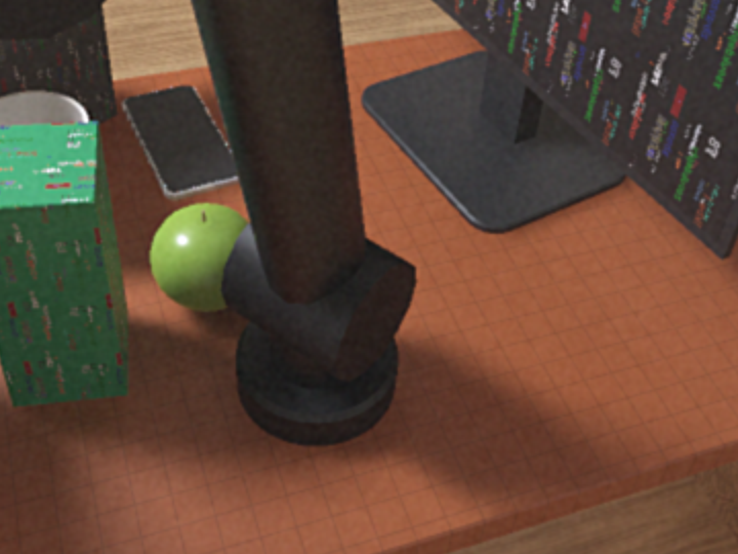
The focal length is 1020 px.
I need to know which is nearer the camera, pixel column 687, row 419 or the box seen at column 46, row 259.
The box seen at column 46, row 259, by the look of it.
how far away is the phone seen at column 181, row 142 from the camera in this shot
Around 895 millimetres.
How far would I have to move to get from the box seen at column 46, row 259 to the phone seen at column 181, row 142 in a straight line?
Somewhere around 300 millimetres.
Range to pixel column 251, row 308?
Its depth is about 649 millimetres.
